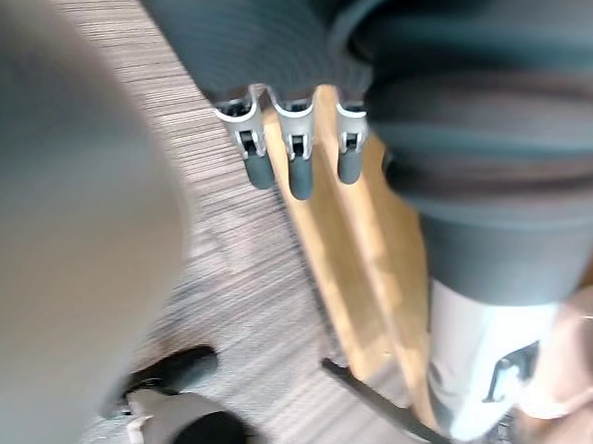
**Question:** Which is closer: pixel (313, 396), pixel (0, 246)?
Options: pixel (0, 246) | pixel (313, 396)
**Answer:** pixel (0, 246)

**Question:** Looking at this photo, what's the depth of pixel (437, 48)?
Options: 58 mm | 88 mm | 135 mm | 38 mm
**Answer:** 38 mm

**Question:** How far from the camera would you say pixel (472, 177) is?
Options: 83 mm | 47 mm | 147 mm | 260 mm
**Answer:** 47 mm

